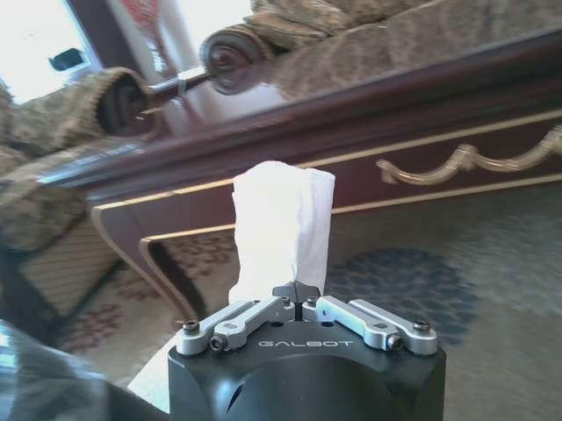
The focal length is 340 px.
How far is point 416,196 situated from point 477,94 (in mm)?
168

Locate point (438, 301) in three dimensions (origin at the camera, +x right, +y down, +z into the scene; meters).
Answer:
(0.351, 0.193, 0.740)

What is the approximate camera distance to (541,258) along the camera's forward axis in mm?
750

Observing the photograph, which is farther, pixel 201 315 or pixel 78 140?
pixel 78 140

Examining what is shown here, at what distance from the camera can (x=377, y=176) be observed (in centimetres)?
53.4

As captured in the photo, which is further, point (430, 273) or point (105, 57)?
point (105, 57)

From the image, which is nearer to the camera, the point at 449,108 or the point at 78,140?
the point at 449,108

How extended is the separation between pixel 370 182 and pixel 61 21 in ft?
9.20

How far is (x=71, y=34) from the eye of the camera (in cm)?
240.9

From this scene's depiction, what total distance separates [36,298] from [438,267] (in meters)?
1.13

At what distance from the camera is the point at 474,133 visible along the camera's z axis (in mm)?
463

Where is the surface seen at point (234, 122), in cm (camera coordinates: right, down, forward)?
(-6.2, -13.4, 51.6)

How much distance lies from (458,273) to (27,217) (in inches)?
45.62

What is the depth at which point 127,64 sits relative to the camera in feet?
8.87

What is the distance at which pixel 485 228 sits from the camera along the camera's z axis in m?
0.89

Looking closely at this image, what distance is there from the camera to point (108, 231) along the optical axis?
76.7cm

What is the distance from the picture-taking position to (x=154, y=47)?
8.273 ft
